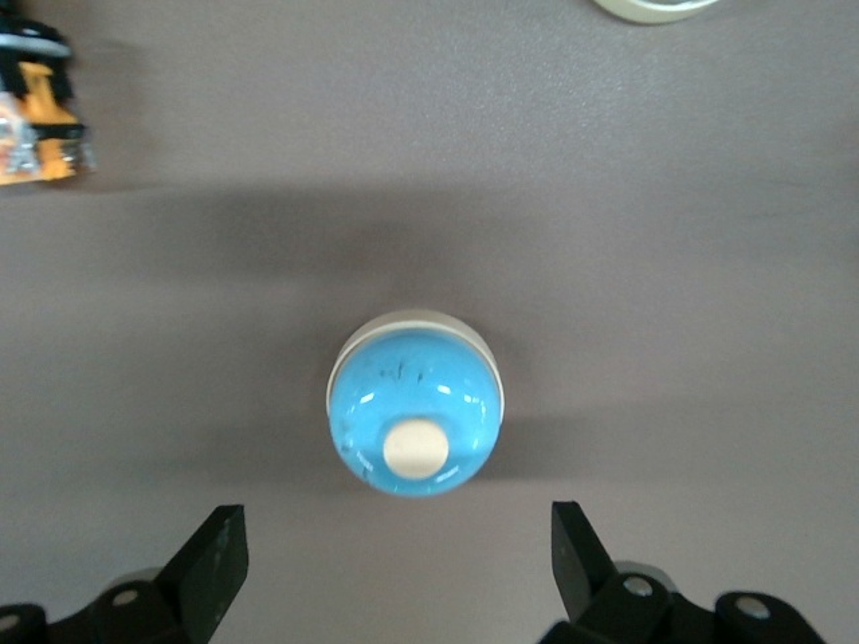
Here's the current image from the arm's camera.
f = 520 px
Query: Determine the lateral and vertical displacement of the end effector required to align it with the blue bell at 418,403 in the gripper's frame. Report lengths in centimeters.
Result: 0.6cm to the right, 3.6cm up
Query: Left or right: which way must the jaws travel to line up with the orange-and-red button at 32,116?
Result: Left
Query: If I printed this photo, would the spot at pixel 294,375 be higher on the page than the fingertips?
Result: Yes
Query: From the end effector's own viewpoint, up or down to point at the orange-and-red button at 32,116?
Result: Up
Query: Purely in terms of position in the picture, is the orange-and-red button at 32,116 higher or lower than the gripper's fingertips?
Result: Higher
